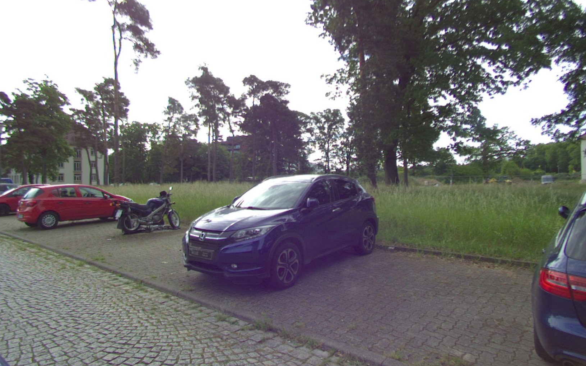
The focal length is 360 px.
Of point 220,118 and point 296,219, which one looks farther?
point 220,118

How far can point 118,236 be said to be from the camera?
32.4ft

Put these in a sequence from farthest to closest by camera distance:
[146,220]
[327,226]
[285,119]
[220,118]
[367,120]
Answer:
[220,118] > [285,119] > [367,120] > [146,220] > [327,226]

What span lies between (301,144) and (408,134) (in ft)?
115

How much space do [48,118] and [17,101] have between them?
4.97m

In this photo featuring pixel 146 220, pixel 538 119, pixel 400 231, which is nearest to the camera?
pixel 400 231

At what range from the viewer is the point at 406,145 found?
88.0 feet

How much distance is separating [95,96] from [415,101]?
50.6 metres

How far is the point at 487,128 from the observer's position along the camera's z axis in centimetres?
2685

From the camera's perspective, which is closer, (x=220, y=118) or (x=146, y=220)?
(x=146, y=220)

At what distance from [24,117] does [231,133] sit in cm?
3111

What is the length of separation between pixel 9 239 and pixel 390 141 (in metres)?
24.7

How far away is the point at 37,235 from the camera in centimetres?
1078

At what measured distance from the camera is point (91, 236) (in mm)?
10430

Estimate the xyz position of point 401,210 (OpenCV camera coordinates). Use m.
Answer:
(2.84, 0.68, 9.60)

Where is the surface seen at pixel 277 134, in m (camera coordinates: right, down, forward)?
(-2.97, -8.91, 66.69)

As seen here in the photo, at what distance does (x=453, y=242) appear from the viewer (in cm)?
731

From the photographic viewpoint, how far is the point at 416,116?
101ft

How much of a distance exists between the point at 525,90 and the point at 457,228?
1575cm

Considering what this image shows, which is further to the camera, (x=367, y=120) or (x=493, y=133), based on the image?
(x=493, y=133)

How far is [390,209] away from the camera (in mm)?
9276

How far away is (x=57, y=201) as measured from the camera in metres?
11.8

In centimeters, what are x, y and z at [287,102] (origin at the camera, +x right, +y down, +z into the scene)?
(-93, -1357, 6213)
